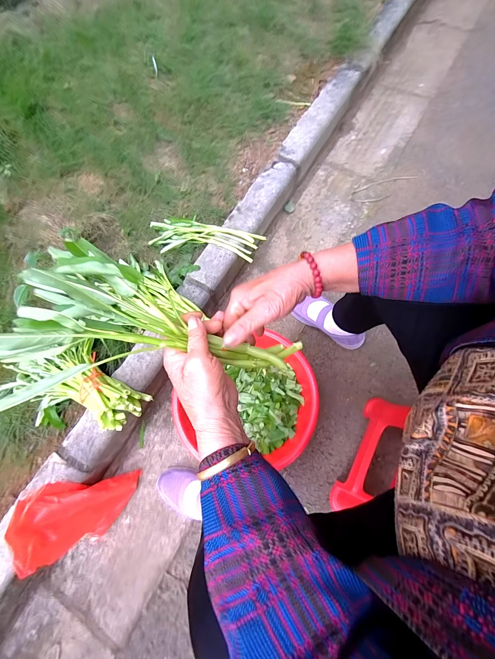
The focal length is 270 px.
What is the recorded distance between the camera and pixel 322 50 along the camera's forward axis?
1.067 meters

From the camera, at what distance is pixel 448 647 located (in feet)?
0.444

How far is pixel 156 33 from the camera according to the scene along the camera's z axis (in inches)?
45.06

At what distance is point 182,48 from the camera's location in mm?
1119

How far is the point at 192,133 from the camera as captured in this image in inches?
38.23

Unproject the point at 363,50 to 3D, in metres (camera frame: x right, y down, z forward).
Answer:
(0.447, -1.076, 1.029)

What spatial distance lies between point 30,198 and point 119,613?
1227 millimetres

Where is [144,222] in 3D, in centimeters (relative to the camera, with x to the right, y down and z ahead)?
(-33.6, -34.9, 86.6)

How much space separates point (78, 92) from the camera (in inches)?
42.06

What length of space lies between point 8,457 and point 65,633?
0.424 metres

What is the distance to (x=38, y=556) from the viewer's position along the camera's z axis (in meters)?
0.502

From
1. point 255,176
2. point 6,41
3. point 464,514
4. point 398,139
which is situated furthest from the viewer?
point 6,41

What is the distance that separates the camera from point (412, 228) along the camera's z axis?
28.6 centimetres

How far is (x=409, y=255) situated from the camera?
28.5cm

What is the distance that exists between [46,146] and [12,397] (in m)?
1.191

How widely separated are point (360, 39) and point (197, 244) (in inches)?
43.66

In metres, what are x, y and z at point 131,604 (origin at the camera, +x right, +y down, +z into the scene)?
(-0.274, 0.650, 0.635)

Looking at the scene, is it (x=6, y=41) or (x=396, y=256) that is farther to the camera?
(x=6, y=41)

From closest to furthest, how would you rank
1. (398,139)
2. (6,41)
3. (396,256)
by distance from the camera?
1. (396,256)
2. (398,139)
3. (6,41)

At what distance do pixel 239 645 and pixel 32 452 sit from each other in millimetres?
735

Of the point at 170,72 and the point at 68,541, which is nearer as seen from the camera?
the point at 68,541

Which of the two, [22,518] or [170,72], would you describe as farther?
[170,72]

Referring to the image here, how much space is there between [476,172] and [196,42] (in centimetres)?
125.6
